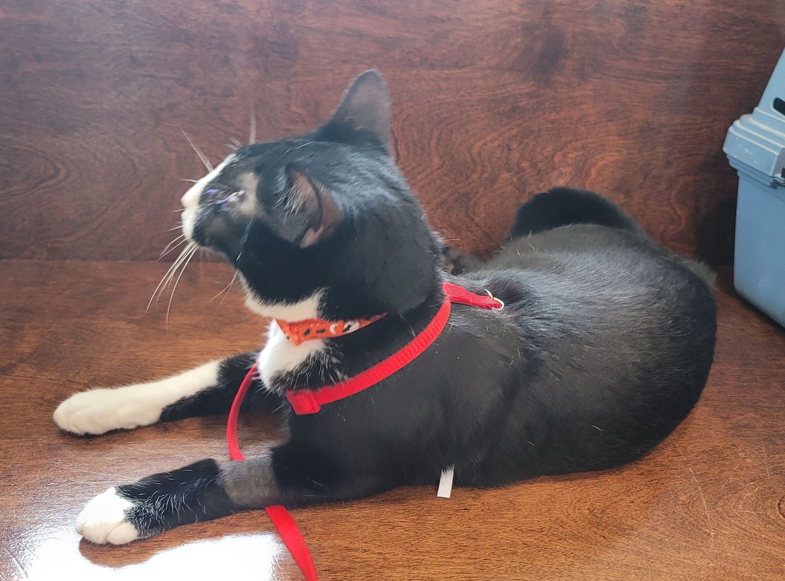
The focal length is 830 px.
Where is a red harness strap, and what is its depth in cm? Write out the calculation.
Pixel: (391, 361)
Endpoints: (297, 415), (489, 294)
Apparent span = sqrt((489 - 297)^2 + (415 - 294)^2) = 227 px
Real span: about 12.0 cm
Depth = focal length * real span / apparent span = 830 * 12.0 / 227 = 43.9 cm
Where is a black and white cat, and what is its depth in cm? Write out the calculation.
Pixel: (464, 392)
Endpoints: (54, 415), (713, 312)
Apparent span = sqrt((713 - 54)^2 + (415 - 312)^2) = 667 px
Real span: about 36.3 cm
Depth = focal length * real span / apparent span = 830 * 36.3 / 667 = 45.2 cm
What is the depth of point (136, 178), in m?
0.659
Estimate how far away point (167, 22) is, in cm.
61.3
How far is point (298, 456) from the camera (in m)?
0.449
